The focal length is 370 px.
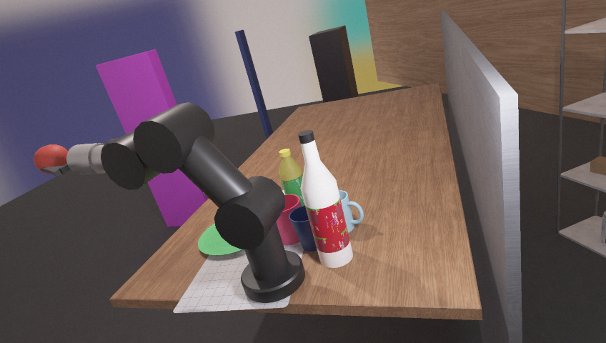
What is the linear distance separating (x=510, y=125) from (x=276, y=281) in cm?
51.1

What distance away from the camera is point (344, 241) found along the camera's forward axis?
31.20 inches

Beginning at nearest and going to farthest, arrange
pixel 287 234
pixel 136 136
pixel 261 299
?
pixel 136 136, pixel 261 299, pixel 287 234

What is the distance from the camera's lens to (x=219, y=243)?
3.322 ft

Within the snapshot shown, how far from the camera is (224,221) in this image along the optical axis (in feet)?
2.31

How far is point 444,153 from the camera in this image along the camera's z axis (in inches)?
47.07

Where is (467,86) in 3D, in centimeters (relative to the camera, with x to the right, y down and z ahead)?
(38.1, -19.8, 85.9)

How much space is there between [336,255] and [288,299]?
13.5 centimetres

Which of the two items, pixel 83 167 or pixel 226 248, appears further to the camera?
pixel 226 248

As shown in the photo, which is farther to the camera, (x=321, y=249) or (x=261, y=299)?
(x=321, y=249)

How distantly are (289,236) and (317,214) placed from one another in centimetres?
18.8

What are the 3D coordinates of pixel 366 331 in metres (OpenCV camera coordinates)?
(0.255, 0.639, 1.478)

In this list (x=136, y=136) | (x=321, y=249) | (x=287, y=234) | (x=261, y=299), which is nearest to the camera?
(x=136, y=136)

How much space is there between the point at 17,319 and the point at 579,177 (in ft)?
9.81

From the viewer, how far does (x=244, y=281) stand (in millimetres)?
783

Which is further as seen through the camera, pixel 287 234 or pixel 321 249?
pixel 287 234

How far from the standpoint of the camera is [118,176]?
0.75 m

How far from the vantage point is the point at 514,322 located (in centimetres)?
60.3

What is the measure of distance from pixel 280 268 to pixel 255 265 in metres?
0.05

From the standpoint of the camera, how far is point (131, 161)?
722mm

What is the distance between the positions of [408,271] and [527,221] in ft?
4.73

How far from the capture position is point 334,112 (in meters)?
1.99

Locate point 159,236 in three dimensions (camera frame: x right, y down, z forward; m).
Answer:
(-1.034, 0.472, 2.678)
